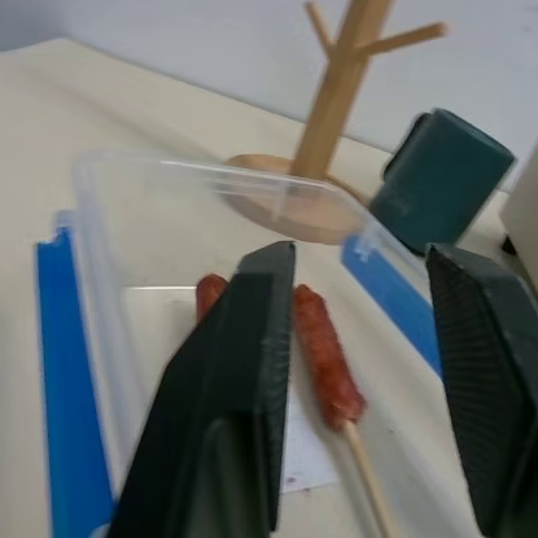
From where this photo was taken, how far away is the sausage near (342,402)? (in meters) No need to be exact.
Approximately 0.21m

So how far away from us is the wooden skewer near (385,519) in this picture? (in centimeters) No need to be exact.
Approximately 17cm

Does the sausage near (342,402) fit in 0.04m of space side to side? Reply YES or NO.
YES

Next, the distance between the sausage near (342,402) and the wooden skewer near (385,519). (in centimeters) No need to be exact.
Approximately 5cm

